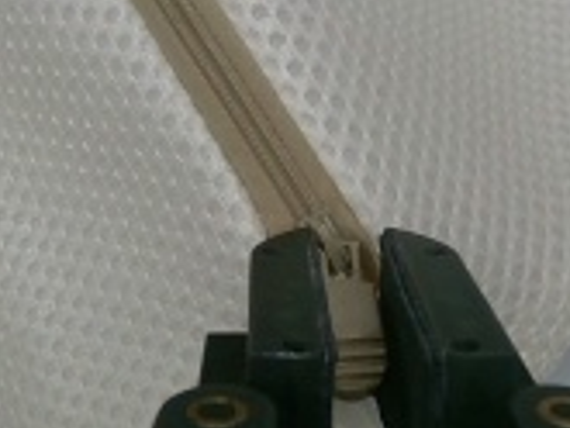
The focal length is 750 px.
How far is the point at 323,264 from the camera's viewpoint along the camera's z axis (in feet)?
0.305

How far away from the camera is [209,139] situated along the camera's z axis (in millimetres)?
101

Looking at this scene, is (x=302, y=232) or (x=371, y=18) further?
(x=371, y=18)

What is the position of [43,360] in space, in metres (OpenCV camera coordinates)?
(-0.036, 0.022, 0.111)

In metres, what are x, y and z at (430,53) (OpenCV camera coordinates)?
(0.025, -0.028, 0.132)

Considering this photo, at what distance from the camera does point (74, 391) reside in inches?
4.26

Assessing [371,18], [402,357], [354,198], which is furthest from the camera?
[371,18]

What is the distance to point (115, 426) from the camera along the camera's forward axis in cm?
10.5

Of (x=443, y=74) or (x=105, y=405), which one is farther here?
(x=443, y=74)

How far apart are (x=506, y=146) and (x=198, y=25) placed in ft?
0.193

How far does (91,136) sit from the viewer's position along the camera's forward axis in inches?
4.30

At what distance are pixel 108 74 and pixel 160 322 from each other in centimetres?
3.6

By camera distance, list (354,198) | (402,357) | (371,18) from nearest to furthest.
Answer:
(402,357) < (354,198) < (371,18)

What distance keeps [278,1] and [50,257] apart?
0.050 meters

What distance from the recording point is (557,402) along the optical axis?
0.068 m

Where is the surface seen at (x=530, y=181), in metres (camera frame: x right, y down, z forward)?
(0.042, -0.006, 0.130)

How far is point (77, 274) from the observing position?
0.108 m

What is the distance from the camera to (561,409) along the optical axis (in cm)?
6.8

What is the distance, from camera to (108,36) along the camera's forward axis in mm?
109

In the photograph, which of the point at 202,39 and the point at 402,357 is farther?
the point at 202,39

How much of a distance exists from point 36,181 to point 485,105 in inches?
3.08

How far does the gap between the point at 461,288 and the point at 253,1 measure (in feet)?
0.172

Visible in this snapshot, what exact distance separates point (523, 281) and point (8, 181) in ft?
0.271
